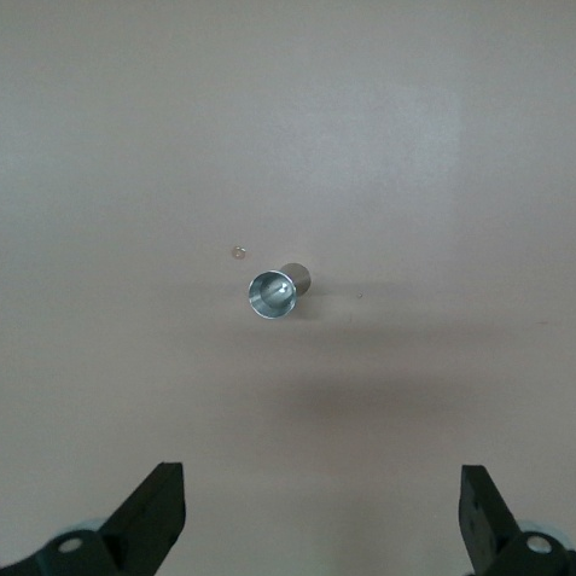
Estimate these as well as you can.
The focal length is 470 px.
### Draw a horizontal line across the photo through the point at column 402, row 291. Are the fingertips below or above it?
below

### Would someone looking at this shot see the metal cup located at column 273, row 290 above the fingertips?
yes

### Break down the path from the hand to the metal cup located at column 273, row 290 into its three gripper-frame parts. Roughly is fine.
73 millimeters left / 40 millimeters up / 315 millimeters forward

